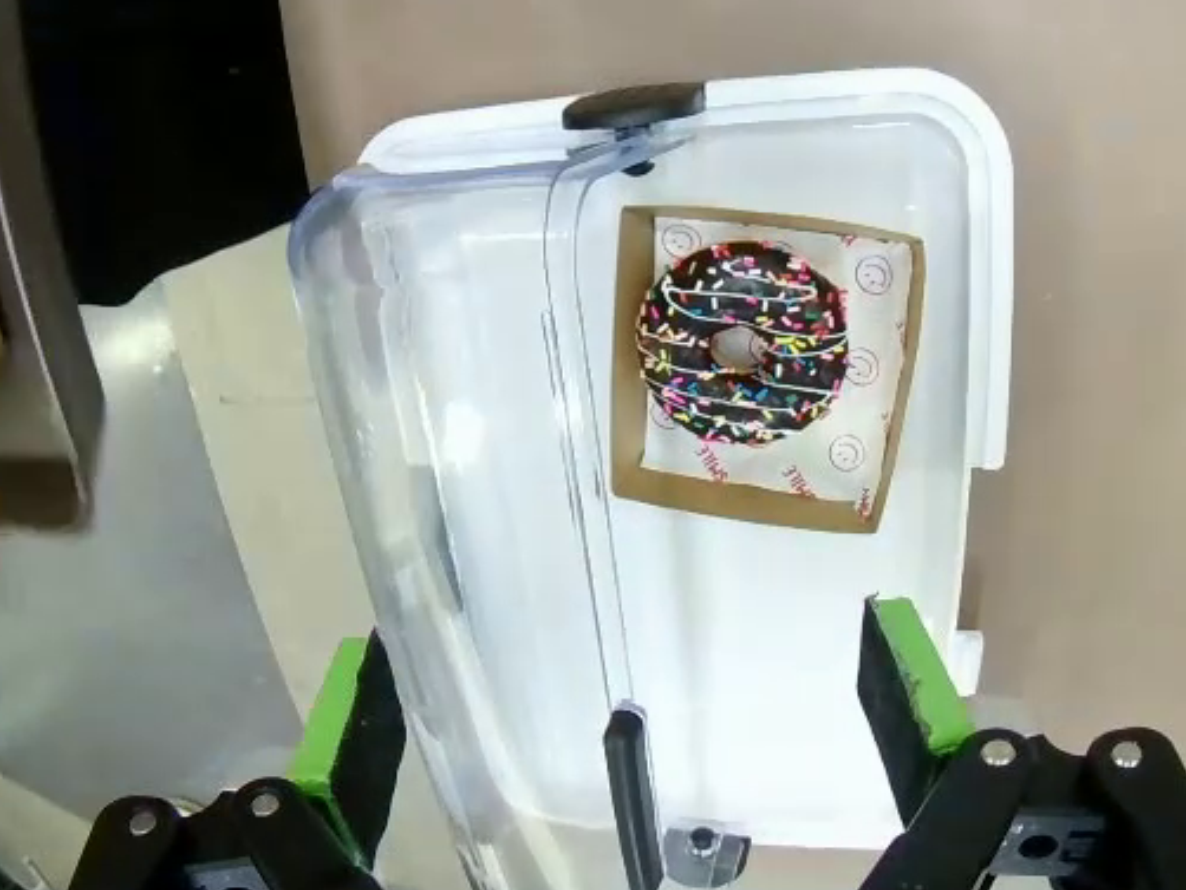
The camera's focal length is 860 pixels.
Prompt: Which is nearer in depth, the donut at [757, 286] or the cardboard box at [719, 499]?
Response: The donut

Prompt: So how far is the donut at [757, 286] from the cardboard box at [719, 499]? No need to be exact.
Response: Approximately 11 centimetres

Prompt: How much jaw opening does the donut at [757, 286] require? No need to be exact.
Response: Approximately 9 centimetres

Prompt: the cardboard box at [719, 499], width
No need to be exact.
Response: Approximately 13 centimetres

